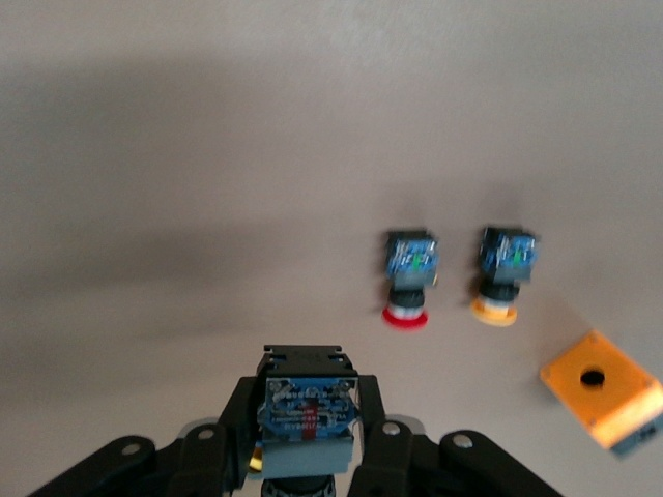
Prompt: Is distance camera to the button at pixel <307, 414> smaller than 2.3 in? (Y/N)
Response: N

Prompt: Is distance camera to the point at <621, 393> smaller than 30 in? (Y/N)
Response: Y

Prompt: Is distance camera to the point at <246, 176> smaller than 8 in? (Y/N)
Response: N

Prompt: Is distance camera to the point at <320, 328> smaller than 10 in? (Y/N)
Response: N

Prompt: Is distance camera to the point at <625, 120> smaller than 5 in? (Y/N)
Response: N

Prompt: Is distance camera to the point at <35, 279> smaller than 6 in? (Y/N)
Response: N

